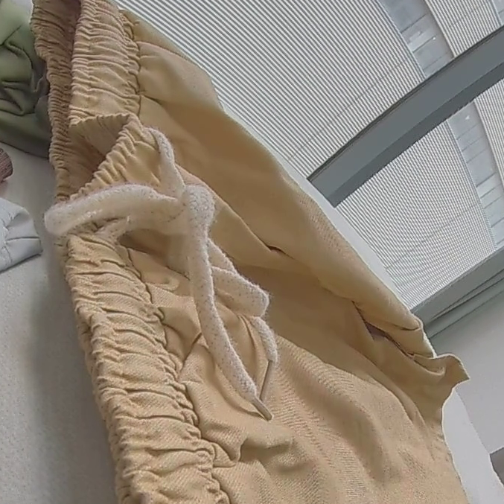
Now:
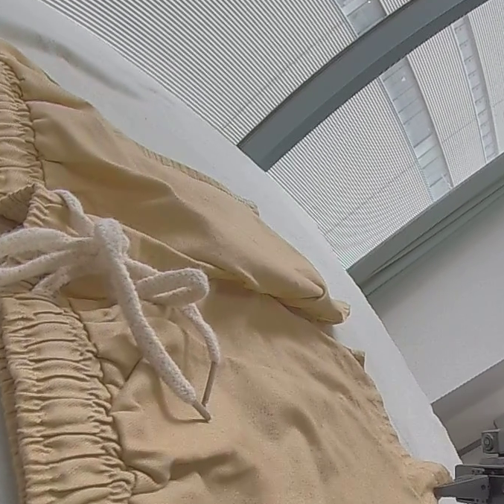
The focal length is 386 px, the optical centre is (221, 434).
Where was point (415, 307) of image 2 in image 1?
[478, 355]
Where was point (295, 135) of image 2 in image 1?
[367, 171]
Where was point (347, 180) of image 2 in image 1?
[416, 219]
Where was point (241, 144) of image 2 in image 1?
[308, 179]
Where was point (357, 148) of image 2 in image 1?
[428, 187]
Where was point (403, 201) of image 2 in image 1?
[471, 243]
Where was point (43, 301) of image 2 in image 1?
moved
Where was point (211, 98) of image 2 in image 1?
[284, 129]
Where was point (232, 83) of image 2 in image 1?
[305, 115]
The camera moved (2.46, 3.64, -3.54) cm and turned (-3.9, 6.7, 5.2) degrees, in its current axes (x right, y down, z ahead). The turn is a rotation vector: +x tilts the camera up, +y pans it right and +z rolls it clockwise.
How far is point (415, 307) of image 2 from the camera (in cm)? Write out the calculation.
Match in image 1: (478, 355)
Lens distortion: too large to triangulate
Estimated depth ≈ 201.0 cm
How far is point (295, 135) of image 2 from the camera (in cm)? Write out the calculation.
Match in image 1: (367, 171)
Lens distortion: too large to triangulate
Estimated depth ≈ 120.4 cm
